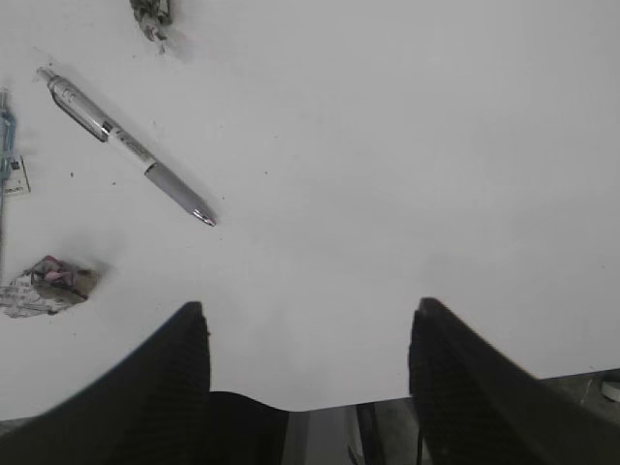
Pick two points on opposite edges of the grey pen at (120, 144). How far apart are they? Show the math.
Actual size ≈ 15.2 cm
Edges: (37, 70), (212, 225)
Size in pixels = √((212 − 37)² + (225 − 70)²) = 234 px
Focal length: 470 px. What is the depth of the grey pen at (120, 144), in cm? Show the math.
Depth = focal length × actual size ÷ size in pixels = 470 × 15.2 ÷ 234 = 30.5 cm
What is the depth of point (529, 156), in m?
0.303
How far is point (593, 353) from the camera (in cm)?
32.1
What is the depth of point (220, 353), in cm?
33.8
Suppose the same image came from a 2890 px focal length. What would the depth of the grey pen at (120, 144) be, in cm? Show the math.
Depth = focal length × actual size ÷ size in pixels = 2890 × 15.2 ÷ 234 = 187.7 cm
